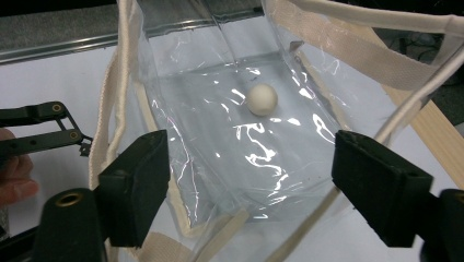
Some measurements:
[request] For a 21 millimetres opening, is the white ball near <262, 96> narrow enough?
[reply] no
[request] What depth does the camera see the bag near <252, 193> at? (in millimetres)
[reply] approximately 273 millimetres
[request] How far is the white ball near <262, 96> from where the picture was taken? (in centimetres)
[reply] approximately 31.8 centimetres
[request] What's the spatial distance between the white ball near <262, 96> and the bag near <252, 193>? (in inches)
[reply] approximately 5.0 inches
